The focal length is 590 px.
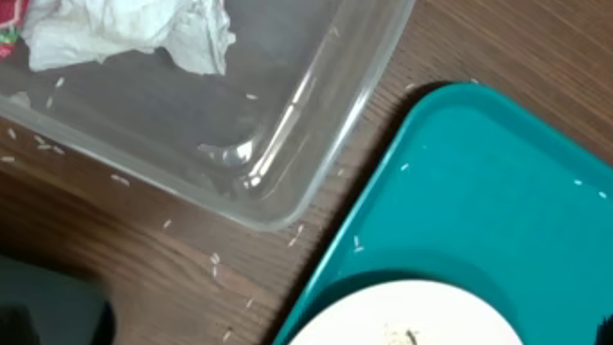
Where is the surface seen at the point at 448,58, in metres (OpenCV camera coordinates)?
(0.095, -0.076, 0.383)

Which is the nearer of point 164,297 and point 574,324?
point 164,297

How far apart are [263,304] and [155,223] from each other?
0.084 m

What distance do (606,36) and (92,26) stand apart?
0.343 m

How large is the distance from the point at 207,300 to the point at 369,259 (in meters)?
0.105

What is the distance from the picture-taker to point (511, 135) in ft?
1.294

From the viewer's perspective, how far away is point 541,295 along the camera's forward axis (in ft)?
1.347

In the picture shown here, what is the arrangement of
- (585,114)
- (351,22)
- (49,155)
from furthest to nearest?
(585,114)
(351,22)
(49,155)

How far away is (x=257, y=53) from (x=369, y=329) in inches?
7.40

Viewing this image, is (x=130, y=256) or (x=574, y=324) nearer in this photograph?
(x=130, y=256)

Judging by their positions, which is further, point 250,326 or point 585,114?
point 585,114

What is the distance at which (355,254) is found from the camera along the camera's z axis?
0.379 meters

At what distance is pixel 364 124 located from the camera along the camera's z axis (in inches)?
14.75

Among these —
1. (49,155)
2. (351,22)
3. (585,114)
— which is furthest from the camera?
(585,114)

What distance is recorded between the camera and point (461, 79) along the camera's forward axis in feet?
1.268

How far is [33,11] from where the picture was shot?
0.296 metres

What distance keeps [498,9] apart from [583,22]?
0.219ft

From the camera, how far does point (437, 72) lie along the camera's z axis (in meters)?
0.382

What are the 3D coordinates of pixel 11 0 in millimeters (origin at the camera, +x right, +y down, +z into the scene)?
(-147, -86, 288)

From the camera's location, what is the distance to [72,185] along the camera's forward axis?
34.2 cm

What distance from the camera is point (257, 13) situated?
350 millimetres

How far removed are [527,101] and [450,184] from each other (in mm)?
81

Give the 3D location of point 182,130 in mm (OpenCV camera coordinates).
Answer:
(-73, -25, 348)
